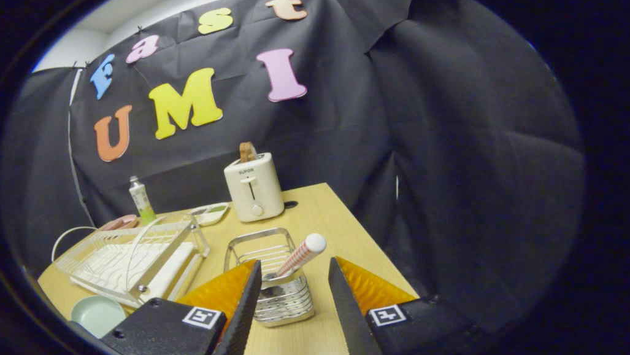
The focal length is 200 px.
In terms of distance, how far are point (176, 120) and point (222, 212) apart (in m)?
0.529

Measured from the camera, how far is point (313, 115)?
0.783 metres

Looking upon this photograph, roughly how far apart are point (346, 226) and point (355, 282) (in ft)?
1.006

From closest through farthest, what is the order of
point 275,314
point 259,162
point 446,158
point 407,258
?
point 275,314 < point 259,162 < point 446,158 < point 407,258

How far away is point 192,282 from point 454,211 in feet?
2.463

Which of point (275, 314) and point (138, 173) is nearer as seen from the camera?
point (275, 314)

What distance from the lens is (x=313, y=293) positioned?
21.9cm

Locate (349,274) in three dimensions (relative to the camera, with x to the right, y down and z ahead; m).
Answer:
(0.024, 0.071, 0.112)

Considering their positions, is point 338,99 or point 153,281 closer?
point 153,281

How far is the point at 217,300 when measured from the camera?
7.4 cm

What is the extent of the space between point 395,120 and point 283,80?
0.508 metres

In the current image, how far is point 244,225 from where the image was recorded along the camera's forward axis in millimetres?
476

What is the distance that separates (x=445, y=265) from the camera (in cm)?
57.1

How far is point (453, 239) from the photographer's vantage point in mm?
545

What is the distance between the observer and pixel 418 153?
0.684 meters

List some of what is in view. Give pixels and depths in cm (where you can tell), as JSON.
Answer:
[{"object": "white dish rack", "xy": [133, 260]}, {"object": "spoon", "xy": [300, 255]}, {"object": "pale green plate", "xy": [97, 315]}, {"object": "small tube-like bottle", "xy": [140, 198], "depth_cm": 47.1}, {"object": "cream toaster", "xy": [254, 187], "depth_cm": 45.8}, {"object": "pink dish", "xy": [121, 223]}]

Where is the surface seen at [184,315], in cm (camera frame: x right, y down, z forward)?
(-5.2, 6.6, 4.7)

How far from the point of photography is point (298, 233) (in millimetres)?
400
